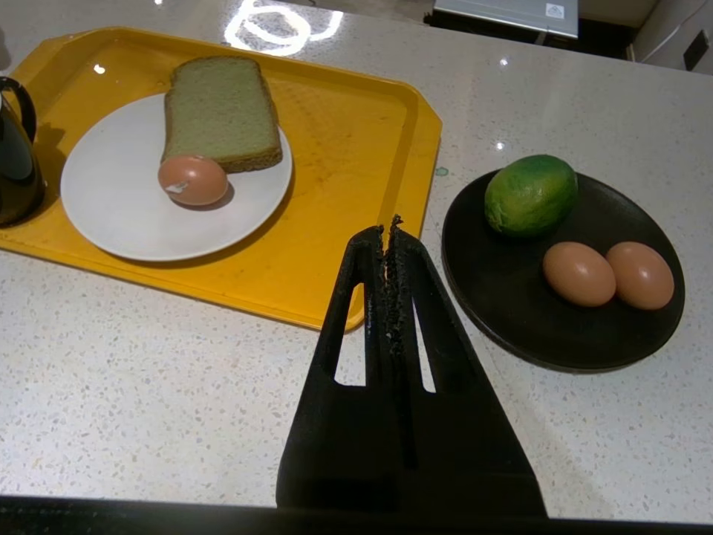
greater camera distance (the bread at (218,102), the egg at (641,268)) ... the bread
length of the egg at (641,268) ... 54 millimeters
camera depth of the black plate at (568,336) ... 376 millimeters
